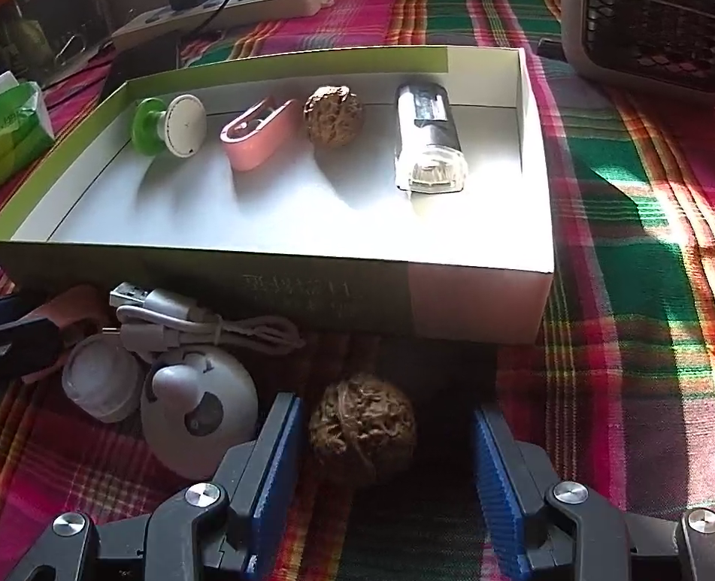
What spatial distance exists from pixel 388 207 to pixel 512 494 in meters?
0.131

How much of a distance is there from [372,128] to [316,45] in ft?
0.452

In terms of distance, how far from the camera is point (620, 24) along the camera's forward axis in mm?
193

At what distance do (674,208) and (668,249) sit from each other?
2.7 centimetres

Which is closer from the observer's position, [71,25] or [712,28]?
[712,28]

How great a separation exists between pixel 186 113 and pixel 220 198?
6.1 centimetres

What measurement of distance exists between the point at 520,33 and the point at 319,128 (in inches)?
8.32

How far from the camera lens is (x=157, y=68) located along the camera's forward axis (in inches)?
13.15

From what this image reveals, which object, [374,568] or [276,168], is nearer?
[374,568]

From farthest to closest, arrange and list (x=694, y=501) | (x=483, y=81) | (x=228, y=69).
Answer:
(x=228, y=69), (x=483, y=81), (x=694, y=501)

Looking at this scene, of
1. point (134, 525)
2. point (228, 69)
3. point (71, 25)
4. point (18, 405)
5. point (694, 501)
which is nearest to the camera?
point (134, 525)

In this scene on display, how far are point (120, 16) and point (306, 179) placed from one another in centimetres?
58.9

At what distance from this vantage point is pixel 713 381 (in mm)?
115

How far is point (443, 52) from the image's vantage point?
205mm

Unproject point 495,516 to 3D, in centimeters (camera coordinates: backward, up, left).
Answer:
(-8.4, -4.7, -2.8)

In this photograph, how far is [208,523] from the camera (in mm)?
73

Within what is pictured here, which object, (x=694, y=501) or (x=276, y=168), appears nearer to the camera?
(x=694, y=501)

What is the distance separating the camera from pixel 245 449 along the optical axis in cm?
9.5

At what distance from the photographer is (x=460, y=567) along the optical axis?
0.331ft

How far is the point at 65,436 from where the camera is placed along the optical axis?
5.56 inches

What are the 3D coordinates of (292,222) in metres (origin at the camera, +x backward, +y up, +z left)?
(-0.189, 0.028, 0.027)

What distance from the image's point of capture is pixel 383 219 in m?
0.181

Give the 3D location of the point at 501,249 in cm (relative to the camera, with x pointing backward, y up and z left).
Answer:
(-16.2, 1.5, -5.2)
